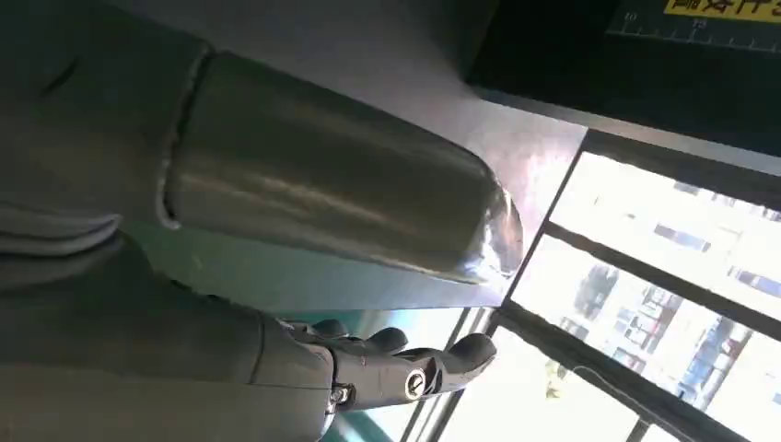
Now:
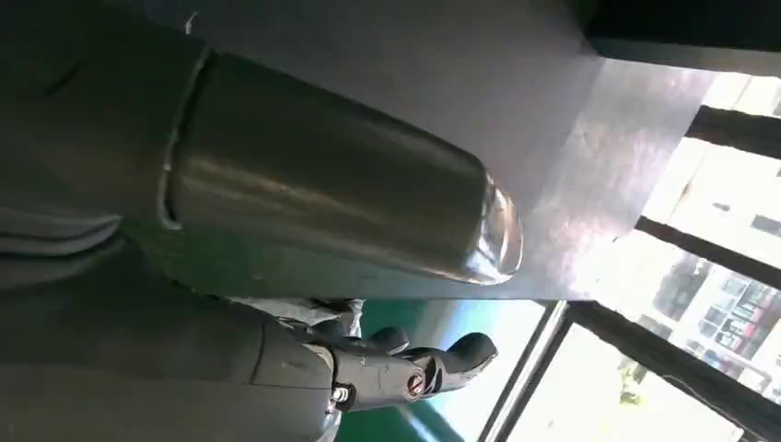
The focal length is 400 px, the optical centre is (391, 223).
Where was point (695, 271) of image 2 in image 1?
[608, 274]
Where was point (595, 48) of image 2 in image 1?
[476, 94]
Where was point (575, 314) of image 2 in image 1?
[501, 319]
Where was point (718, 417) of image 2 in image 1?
[621, 406]
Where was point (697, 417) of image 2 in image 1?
[608, 408]
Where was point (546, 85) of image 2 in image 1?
[433, 124]
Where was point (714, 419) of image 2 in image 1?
[618, 409]
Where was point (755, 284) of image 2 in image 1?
[655, 286]
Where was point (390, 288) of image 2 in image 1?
[298, 301]
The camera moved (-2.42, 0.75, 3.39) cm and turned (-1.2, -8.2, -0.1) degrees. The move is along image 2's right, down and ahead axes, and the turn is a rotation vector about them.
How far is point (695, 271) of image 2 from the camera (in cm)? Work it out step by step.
Match in image 1: (608, 274)
Lens distortion: small
Without the rotation = (608, 274) rotated by (1.2, 8.2, 0.1) degrees = (688, 270)
Parallax in x = 688 - 695 = -7 px, too small to triangulate
Depth by eye ≈ 173.2 cm
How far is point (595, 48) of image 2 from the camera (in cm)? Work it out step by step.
Match in image 1: (476, 94)
Lens distortion: small
Without the rotation = (476, 94) rotated by (1.2, 8.2, 0.1) degrees = (539, 79)
Parallax in x = 539 - 595 = -56 px
Pixels from centre = 539 - 391 = 148 px
Depth = (focal length × move right - pixels from centre × move ahead) / parallax = (400 × (-2.42) - 148 × 3.39) / (-56) = (-968 - 501.72) / (-56) = -1469.72 / (-56) = 26.2 cm
